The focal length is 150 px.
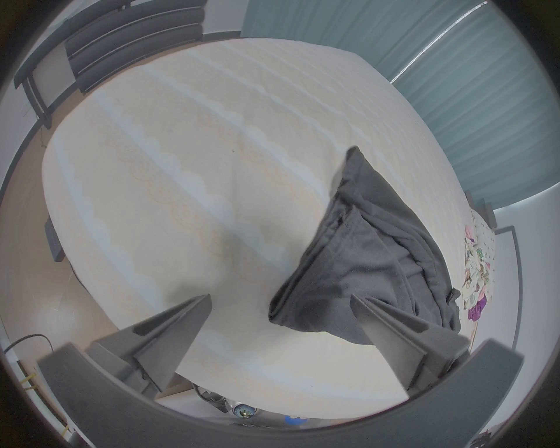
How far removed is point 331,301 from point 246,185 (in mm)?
121

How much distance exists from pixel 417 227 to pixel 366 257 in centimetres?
13.4

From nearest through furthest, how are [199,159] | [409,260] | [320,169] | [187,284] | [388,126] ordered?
[187,284] → [199,159] → [320,169] → [409,260] → [388,126]

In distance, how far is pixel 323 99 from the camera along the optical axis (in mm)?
203

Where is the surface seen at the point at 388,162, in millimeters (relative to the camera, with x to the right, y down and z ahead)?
(190, -108, 217)

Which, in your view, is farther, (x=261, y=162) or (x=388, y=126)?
(x=388, y=126)

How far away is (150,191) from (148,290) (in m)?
0.070

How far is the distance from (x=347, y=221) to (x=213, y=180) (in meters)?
0.126

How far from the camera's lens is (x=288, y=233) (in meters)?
0.121

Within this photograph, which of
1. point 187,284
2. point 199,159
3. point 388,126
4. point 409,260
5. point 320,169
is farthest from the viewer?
point 388,126

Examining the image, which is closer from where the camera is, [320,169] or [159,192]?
[159,192]

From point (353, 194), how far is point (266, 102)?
0.149m

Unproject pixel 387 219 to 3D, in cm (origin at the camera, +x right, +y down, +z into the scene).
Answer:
(13.0, -0.6, 15.9)

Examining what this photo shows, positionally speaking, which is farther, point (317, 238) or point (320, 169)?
point (320, 169)

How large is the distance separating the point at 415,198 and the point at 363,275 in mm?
228

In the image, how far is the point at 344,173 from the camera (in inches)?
6.09

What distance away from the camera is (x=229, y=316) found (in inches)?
3.58

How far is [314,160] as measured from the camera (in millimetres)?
150

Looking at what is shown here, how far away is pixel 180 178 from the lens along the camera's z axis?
101 millimetres

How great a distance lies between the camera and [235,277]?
0.325 ft

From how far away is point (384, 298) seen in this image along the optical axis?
142mm

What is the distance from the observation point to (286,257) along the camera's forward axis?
115mm

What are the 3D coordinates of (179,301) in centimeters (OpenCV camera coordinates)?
(-6.6, 5.1, 8.2)
